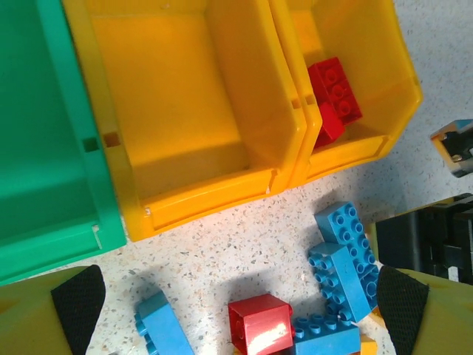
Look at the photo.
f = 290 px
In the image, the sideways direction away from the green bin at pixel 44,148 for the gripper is right.
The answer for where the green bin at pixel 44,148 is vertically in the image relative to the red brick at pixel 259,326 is up.
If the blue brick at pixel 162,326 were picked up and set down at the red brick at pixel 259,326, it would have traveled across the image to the right.
